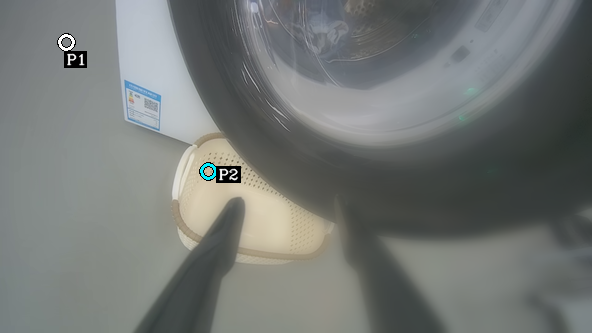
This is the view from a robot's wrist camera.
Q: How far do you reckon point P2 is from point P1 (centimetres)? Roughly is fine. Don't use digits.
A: fifty-one centimetres
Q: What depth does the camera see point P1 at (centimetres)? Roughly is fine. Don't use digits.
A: fifty-four centimetres
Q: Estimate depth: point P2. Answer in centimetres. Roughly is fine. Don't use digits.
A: fifty-one centimetres
